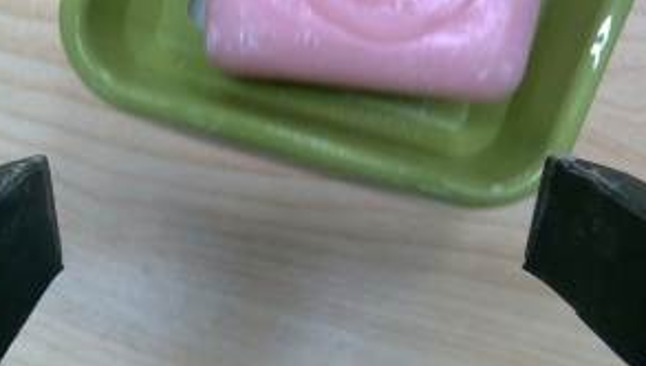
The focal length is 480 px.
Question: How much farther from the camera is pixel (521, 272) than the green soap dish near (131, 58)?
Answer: Estimated 5.2 centimeters.

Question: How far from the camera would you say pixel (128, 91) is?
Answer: It's about 10.6 centimeters away.

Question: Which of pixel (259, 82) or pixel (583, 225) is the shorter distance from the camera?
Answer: Pixel (583, 225) sits closer.

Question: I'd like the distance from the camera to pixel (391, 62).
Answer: Approximately 10.6 centimeters.

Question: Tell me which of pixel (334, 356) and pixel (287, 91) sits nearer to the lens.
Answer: The nearer one is pixel (287, 91).

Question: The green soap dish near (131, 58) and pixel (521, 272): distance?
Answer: 14.2 centimeters or so.

